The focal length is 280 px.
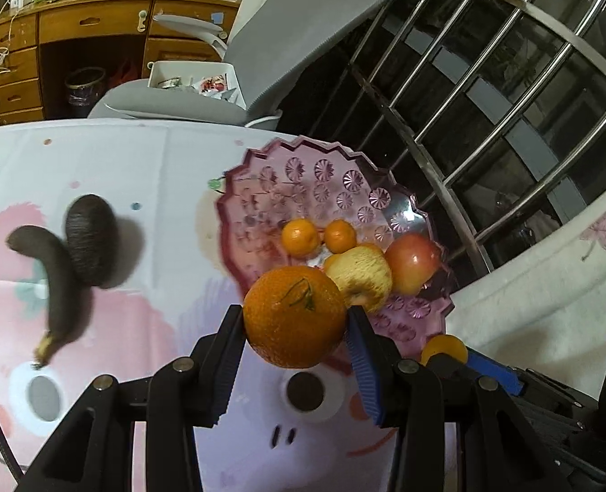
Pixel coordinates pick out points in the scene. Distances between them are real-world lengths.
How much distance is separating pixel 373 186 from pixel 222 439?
0.34 metres

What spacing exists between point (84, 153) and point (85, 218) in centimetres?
15.7

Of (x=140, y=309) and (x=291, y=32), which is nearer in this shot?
(x=140, y=309)

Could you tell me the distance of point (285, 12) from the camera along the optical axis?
1.603ft

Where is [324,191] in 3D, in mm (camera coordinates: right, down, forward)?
(28, -70, 352)

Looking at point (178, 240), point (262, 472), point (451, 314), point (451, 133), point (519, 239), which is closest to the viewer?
point (262, 472)

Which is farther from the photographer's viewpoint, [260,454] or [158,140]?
[158,140]

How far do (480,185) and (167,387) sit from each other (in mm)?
502

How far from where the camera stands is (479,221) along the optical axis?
0.41 m

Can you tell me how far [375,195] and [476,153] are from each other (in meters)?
0.21

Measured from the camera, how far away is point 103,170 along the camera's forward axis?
0.26m

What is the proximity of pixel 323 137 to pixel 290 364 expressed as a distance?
0.80m

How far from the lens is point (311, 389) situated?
0.790ft

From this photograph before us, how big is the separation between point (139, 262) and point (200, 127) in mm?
230

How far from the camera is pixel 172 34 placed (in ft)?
2.37

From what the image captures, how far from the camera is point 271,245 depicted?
297 mm

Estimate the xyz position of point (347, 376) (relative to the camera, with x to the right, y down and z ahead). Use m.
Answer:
(0.046, 0.134, 0.261)

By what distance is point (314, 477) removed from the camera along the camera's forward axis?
19.2cm

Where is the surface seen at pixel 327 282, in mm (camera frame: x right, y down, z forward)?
(10, 15, 111)

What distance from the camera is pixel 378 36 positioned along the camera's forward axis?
1.811ft

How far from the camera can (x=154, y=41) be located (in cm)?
71.2

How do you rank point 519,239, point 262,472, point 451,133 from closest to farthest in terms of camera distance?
point 262,472 → point 519,239 → point 451,133

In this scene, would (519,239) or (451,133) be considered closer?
(519,239)
